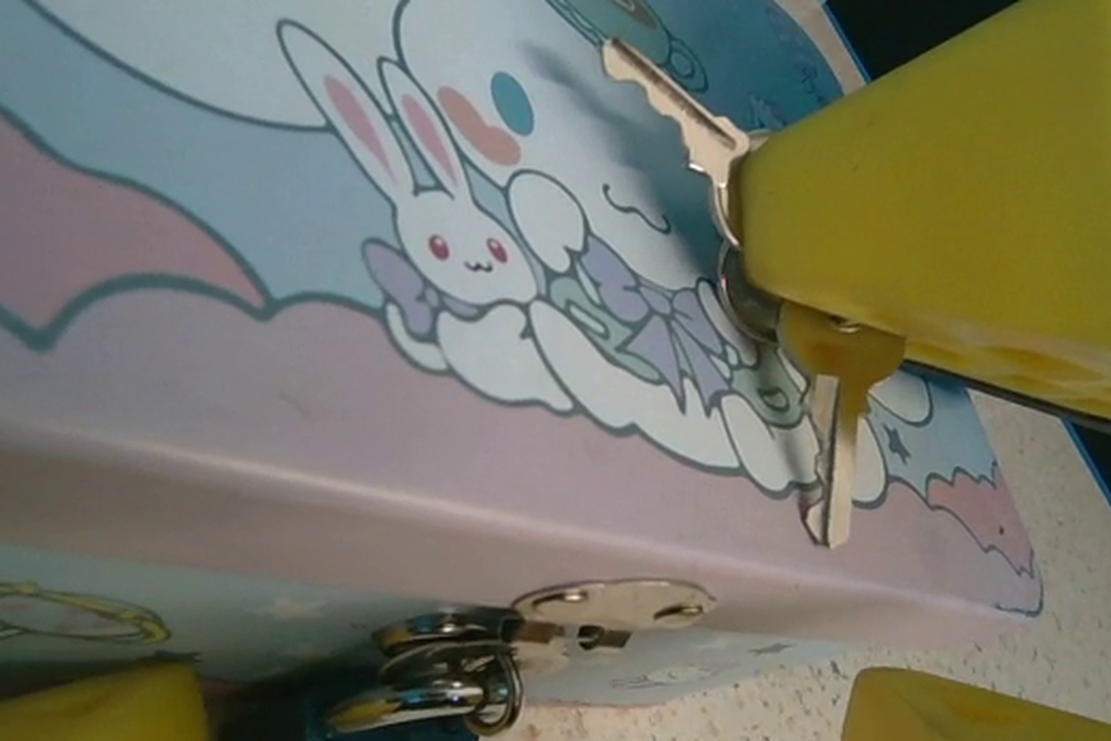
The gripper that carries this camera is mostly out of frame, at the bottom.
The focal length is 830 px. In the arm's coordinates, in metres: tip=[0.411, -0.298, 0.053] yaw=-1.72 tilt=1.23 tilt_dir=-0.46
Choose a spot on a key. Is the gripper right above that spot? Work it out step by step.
Key: at (843, 358)
Spot straight below the gripper: (454, 733)
Offset right in the image ≈ 0.007 m
Offset up in the image ≈ 0.028 m
Image right, in the arm's axes = (cos(yaw), sin(yaw)) = (cos(-1.72), sin(-1.72)) = (-0.149, -0.989)
Image up, in the arm's axes = (-sin(yaw), cos(yaw)) = (0.989, -0.149)
Move = offset right * image right + offset up * image up = 0.007 * (-0.149, -0.989) + 0.028 * (0.989, -0.149) = (0.027, -0.011) m
New position = tip + move = (0.411, -0.298) + (0.027, -0.011) = (0.438, -0.309) m
Length of the move = sqrt(0.027^2 + (-0.011)^2) = 0.029 m
Lined up (within 0.02 m)? 0.029 >= 0.02, so no
